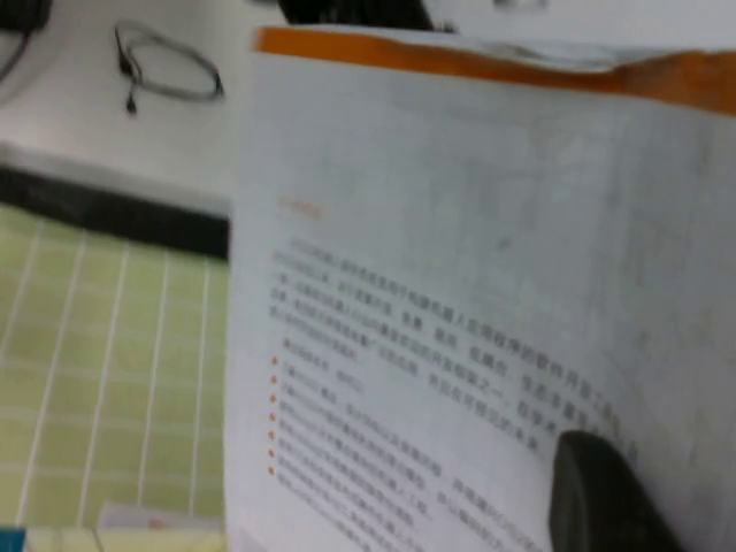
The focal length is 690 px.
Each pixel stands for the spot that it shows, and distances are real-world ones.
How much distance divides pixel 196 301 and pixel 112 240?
3.72 inches

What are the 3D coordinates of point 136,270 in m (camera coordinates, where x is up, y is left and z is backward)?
(0.012, 0.202, -0.634)

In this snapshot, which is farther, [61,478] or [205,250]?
[205,250]

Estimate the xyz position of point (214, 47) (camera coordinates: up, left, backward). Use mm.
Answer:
(249, 152, -737)

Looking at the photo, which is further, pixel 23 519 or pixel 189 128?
pixel 189 128

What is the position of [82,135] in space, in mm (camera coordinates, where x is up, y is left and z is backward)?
(143, 266, -674)

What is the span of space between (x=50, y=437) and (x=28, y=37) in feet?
1.264

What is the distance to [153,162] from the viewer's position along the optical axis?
2.298ft

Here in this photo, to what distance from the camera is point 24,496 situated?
0.475 m

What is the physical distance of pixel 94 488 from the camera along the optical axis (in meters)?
0.500

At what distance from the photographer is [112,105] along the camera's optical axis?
2.268ft

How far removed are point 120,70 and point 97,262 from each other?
0.679ft

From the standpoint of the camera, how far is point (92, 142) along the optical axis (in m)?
0.678

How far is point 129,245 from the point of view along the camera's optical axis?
647 mm

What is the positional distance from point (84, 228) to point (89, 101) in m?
0.135

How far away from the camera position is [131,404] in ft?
1.811

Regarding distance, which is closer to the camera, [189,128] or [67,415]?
[67,415]

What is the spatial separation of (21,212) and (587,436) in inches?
24.16

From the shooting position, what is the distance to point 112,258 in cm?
63.1

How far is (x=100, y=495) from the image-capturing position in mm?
499

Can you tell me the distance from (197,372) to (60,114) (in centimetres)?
28.7
